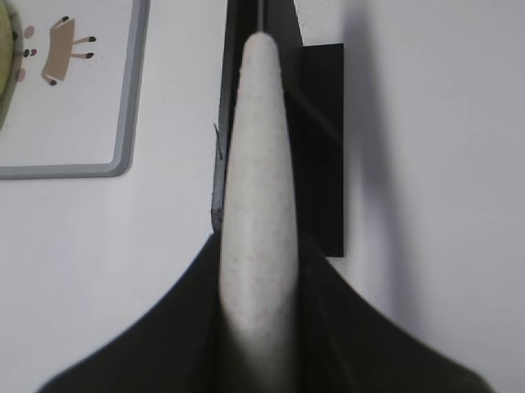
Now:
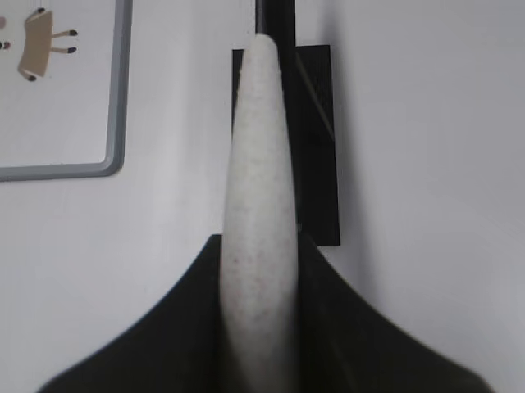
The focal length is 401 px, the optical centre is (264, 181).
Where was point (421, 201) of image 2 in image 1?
[436, 210]
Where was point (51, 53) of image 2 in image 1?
[71, 59]
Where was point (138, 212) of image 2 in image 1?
[141, 214]
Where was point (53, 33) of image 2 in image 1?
[74, 39]
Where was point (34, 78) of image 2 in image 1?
[55, 82]
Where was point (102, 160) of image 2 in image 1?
[110, 160]
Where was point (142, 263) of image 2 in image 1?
[142, 264]
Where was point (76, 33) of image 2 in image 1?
[95, 40]
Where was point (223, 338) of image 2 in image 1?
on the gripper
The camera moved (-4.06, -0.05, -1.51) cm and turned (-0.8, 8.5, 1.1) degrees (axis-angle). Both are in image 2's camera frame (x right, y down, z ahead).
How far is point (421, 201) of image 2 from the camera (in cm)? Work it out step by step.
Match in image 1: (436, 210)
Lens distortion: small
Without the rotation = (436, 210) rotated by (0.8, -8.5, -1.1) degrees = (370, 200)
Parallax in x = 370 - 421 = -51 px
Pixels from centre = 370 - 264 = 106 px
Depth = (focal length * move right - pixels from centre * move ahead) / parallax = (401 * (-4.06) - 106 * (-1.51)) / (-51) = (-1628.06 - (-160.06)) / (-51) = -1468 / (-51) = 28.8 cm
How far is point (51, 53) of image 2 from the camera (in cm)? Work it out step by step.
Match in image 1: (71, 59)
Lens distortion: small
Without the rotation = (71, 59) rotated by (0.8, -8.5, -1.1) degrees = (-12, 46)
Parallax in x = -12 - 51 = -63 px
Pixels from centre = -12 - 264 = -276 px
Depth = (focal length * move right - pixels from centre * move ahead) / parallax = (401 * (-4.06) - (-276) * (-1.51)) / (-63) = (-1628.06 - 416.76) / (-63) = -2044.82 / (-63) = 32.5 cm
